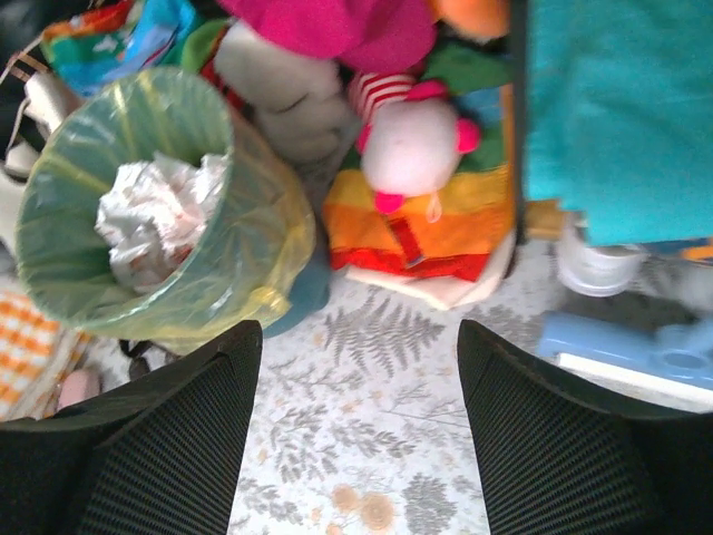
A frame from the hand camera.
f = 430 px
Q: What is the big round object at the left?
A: It is a trash bin with a liner inside.
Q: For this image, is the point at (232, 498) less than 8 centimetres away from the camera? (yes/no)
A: no
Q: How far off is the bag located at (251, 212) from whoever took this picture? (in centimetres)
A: 35.6 centimetres
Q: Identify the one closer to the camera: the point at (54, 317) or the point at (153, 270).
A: the point at (54, 317)
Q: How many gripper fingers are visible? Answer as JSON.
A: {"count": 2}
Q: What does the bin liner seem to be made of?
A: It seems to be made of thin, translucent plastic.
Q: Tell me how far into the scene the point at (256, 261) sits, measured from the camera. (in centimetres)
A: 38.7 centimetres
